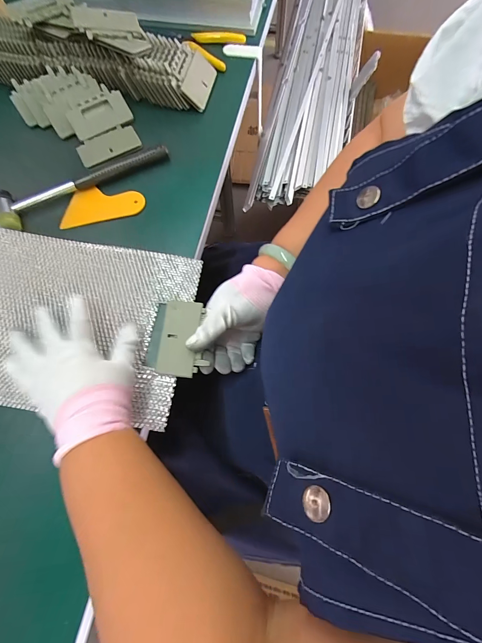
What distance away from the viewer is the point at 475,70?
17.8 centimetres

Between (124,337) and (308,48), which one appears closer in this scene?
(124,337)

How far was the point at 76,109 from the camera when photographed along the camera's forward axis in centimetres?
41.9

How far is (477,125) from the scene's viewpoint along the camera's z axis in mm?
140

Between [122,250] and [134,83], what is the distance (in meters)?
0.266

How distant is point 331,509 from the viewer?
5.19 inches

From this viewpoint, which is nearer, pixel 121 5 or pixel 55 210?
pixel 55 210

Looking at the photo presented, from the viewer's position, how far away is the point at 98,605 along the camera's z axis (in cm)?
17.6

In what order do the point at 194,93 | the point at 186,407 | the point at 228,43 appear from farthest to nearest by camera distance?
the point at 228,43, the point at 194,93, the point at 186,407

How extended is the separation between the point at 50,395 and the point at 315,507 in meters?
0.250

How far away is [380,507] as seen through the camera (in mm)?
120

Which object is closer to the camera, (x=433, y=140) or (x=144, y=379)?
(x=433, y=140)

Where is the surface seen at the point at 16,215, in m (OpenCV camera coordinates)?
(-0.286, -0.135, 0.375)

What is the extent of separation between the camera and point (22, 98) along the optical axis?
16.46 inches

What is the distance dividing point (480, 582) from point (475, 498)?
0.081 ft

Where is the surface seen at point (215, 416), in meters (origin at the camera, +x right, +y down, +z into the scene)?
(-0.033, 0.123, 0.383)

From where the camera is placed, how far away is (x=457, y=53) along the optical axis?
0.606 feet

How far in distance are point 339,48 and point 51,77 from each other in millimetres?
634

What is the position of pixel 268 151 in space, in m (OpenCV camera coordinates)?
(0.054, -0.339, 0.589)

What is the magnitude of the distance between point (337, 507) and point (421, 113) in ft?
0.826

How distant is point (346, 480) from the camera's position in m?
0.133

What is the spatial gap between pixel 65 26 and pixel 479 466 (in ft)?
2.115

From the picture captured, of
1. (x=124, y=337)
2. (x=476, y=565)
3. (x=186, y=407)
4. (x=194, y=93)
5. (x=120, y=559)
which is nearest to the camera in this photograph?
(x=476, y=565)
